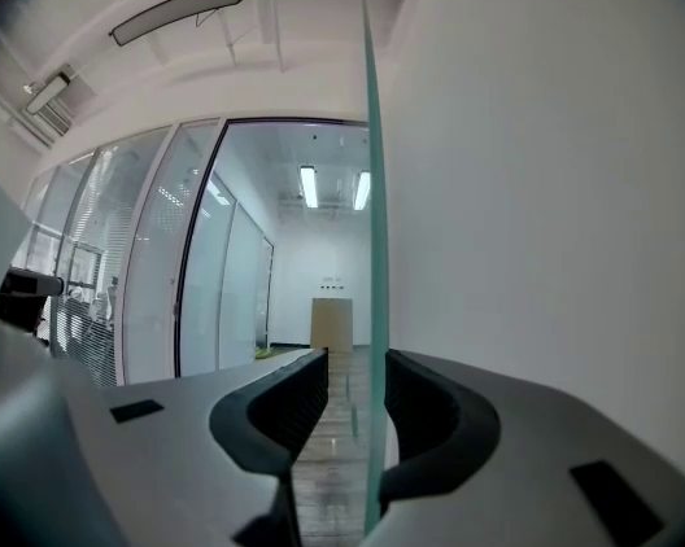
the point at [308, 219] camera range - 4.74 meters
nearer to lens (the point at [295, 79] / the point at [191, 215]) - the point at [191, 215]
distance the point at [308, 219] to the point at [262, 112] - 3.67 meters
proximity winner the point at [315, 161] vs the point at [279, 240] - the point at [315, 161]
viewer distance to the point at [262, 112] - 1.09 meters
the point at [284, 279] camera depth - 4.49 meters
measured distance the point at [191, 215] to the point at [295, 79] - 1.36 meters
